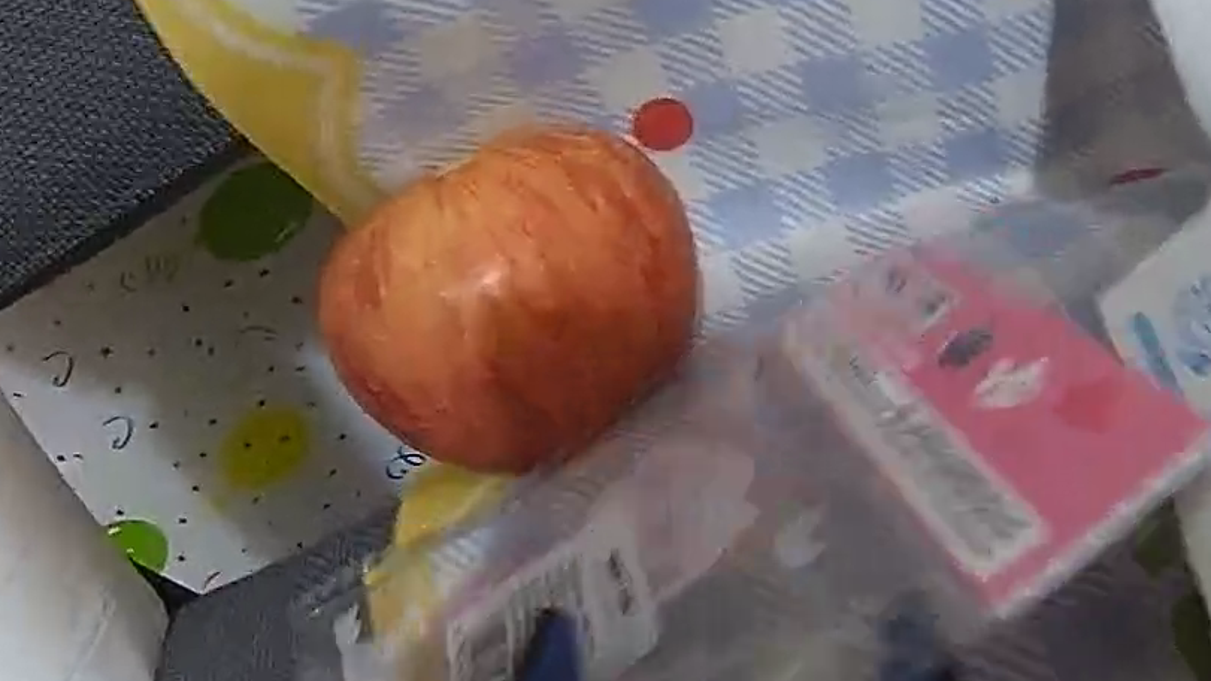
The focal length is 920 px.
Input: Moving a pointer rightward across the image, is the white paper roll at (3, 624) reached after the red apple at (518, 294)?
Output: No.
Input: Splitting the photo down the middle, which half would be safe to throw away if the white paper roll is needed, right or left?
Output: Right.
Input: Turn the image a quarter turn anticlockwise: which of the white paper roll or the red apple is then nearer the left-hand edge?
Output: The red apple.
